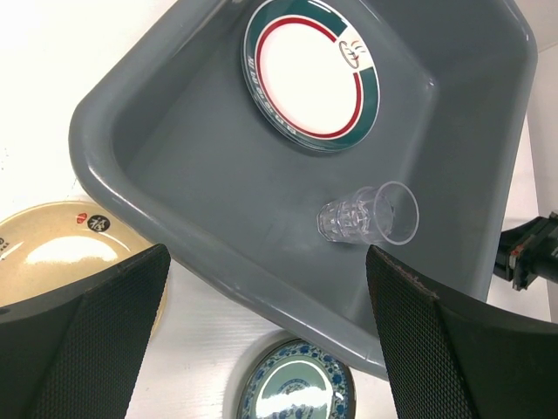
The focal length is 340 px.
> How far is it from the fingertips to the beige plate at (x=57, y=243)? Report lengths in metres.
0.227 metres
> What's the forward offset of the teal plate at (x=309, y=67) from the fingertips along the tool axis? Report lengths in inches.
13.4 inches
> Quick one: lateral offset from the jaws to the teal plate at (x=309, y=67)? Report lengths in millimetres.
42 millimetres right
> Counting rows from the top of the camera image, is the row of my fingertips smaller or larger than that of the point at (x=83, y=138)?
larger
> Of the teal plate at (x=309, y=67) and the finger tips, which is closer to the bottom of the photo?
the finger tips
